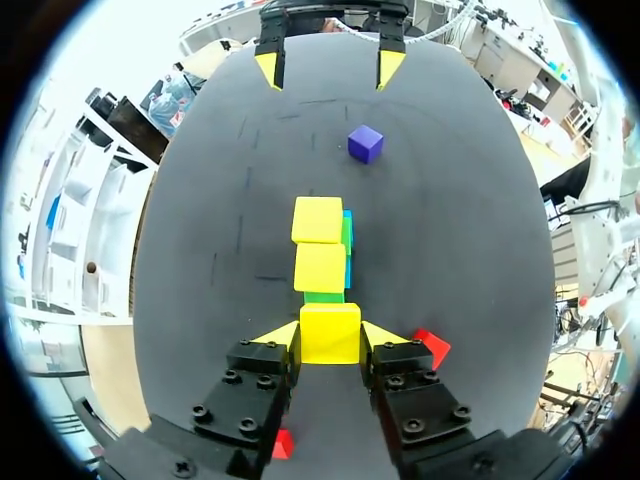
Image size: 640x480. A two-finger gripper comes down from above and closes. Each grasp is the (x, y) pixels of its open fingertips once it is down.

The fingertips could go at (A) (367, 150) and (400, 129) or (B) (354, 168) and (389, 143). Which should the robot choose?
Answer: B

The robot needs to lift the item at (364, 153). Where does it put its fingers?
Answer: [[344, 139], [383, 161]]

